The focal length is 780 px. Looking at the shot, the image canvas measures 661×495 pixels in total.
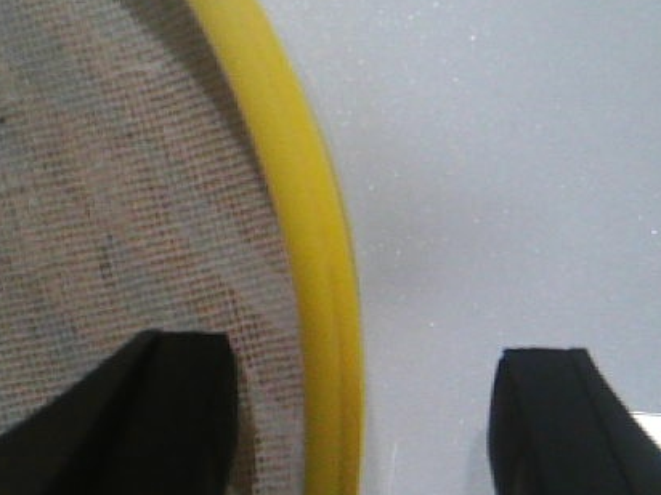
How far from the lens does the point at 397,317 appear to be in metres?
0.164

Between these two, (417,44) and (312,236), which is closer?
(312,236)

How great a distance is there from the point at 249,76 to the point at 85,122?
0.144ft

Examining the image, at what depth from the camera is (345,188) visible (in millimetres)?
162

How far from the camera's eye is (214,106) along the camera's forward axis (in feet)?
0.411

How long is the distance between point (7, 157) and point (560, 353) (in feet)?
0.312

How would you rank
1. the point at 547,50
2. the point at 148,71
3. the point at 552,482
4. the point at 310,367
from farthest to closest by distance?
the point at 547,50 > the point at 148,71 > the point at 310,367 > the point at 552,482

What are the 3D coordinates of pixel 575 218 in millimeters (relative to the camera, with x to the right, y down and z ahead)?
(51, -6, 162)

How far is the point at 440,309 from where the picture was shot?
6.44 inches

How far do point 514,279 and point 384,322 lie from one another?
0.094 feet

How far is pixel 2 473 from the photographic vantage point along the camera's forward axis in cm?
7.9

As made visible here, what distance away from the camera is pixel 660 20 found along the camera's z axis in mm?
159

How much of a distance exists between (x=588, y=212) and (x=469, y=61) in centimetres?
4.0

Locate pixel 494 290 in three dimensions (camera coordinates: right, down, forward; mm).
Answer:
(34, 9, 163)

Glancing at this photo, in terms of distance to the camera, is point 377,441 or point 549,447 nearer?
point 549,447

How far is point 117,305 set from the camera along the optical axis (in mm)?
136

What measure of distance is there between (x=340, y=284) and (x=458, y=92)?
0.072 metres

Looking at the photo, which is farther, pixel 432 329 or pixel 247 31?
pixel 432 329

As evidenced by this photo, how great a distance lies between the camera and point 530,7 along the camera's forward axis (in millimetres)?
159

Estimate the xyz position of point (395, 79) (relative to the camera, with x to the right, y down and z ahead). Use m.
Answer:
(0.013, -0.035, 0.160)

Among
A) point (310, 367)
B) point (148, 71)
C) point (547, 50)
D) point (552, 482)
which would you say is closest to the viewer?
point (552, 482)

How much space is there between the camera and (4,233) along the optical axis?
137 mm

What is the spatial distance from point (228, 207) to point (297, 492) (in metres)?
0.048
